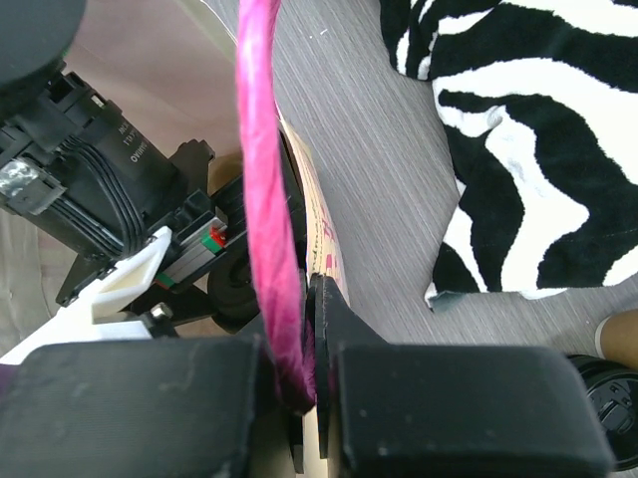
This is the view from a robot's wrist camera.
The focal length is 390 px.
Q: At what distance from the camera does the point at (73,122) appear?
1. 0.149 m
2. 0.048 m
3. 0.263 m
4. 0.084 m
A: 1
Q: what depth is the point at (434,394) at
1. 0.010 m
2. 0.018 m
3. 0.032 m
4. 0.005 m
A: 3
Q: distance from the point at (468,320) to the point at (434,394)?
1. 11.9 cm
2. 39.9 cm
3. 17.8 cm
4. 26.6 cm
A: 2
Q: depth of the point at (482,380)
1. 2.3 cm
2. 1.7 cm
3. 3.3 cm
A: 3
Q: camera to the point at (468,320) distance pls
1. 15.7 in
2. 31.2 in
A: 1
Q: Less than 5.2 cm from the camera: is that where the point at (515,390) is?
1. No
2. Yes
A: 2
